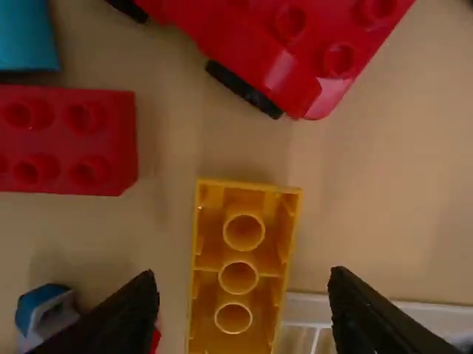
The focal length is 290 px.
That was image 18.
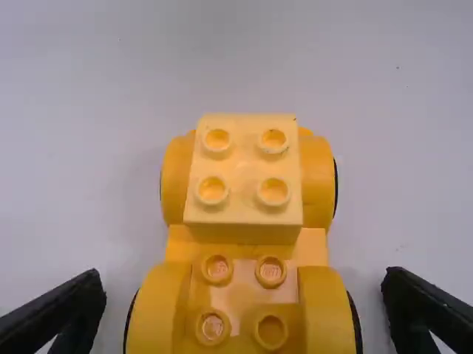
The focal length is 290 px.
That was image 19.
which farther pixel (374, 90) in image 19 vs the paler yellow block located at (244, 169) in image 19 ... Pixel (374, 90) in image 19.
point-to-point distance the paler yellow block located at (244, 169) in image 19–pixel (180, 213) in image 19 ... 2.7 cm.
